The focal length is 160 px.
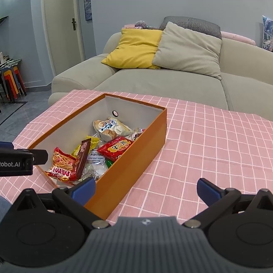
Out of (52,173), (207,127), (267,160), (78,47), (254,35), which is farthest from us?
(78,47)

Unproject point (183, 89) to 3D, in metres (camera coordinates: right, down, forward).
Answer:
(0.230, -0.232, 0.730)

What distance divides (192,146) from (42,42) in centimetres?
247.3

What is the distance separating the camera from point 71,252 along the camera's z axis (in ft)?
0.125

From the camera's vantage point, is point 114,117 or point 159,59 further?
point 159,59

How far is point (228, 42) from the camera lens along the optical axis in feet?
3.016

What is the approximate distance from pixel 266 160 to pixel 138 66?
0.919 m

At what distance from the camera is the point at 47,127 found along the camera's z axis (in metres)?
0.558

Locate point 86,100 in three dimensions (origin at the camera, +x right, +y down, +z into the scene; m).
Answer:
(-0.235, -0.171, 0.709)

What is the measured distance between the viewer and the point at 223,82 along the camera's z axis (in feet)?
2.692

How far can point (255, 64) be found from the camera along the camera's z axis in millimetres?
886

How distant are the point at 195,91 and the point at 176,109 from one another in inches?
8.70

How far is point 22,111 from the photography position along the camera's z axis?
5.535 feet

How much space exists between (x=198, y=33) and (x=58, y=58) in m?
2.231

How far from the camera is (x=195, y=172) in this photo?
0.367 metres

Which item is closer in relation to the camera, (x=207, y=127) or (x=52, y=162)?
(x=52, y=162)

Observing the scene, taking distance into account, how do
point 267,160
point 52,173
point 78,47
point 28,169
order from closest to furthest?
point 28,169, point 52,173, point 267,160, point 78,47

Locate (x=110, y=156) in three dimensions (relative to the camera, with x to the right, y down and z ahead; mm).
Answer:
(-63, 48, 378)

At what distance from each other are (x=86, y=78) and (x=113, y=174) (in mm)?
795

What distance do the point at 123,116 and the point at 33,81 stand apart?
8.169ft

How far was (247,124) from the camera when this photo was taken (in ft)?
1.635

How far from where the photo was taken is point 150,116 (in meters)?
0.427

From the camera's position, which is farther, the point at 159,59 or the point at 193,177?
the point at 159,59
